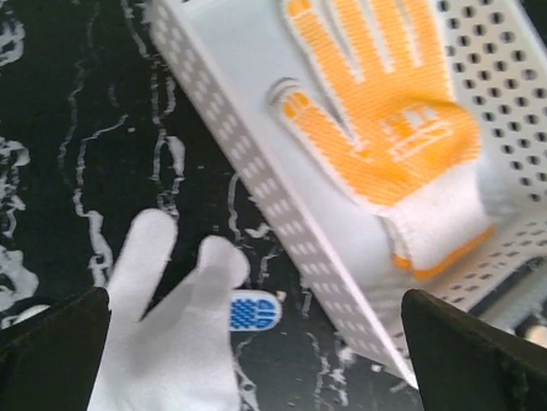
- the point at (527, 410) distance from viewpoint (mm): 80
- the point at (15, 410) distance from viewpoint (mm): 90
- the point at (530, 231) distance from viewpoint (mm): 370
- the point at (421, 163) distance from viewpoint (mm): 353
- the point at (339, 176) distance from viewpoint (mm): 342
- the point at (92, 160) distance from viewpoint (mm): 312
